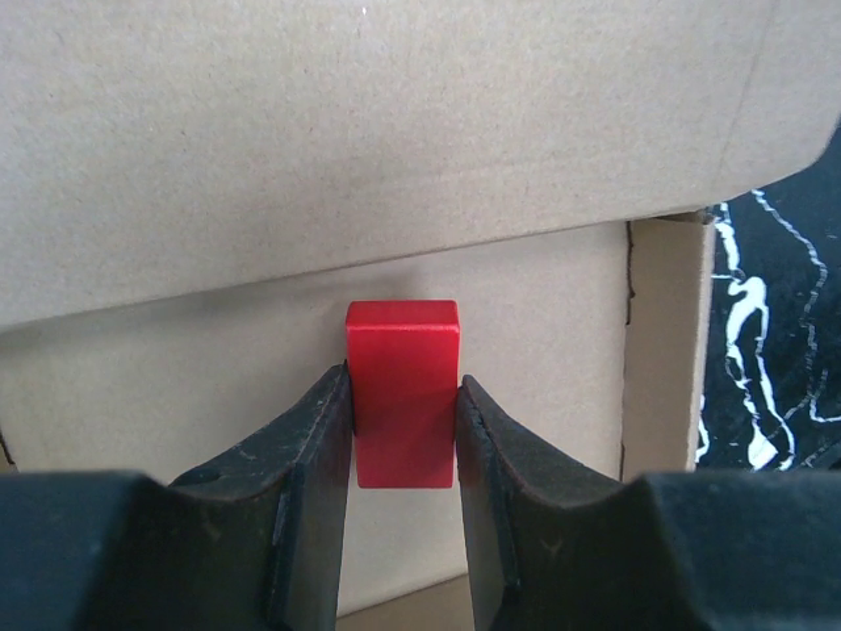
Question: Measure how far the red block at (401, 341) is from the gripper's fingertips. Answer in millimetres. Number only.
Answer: 26

